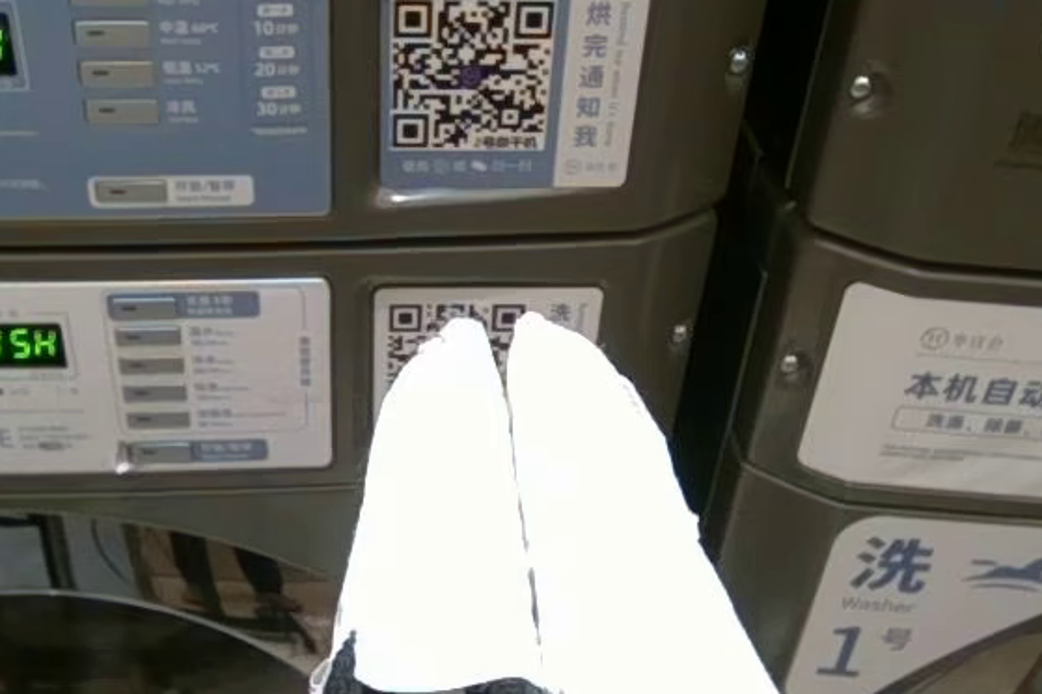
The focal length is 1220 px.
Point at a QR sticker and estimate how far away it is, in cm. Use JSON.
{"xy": [466, 41], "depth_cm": 45.4}
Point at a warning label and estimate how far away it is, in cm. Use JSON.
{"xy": [1005, 400], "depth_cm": 54.4}
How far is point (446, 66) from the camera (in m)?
0.459
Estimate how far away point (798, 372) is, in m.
0.561
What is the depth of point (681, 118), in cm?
48.6
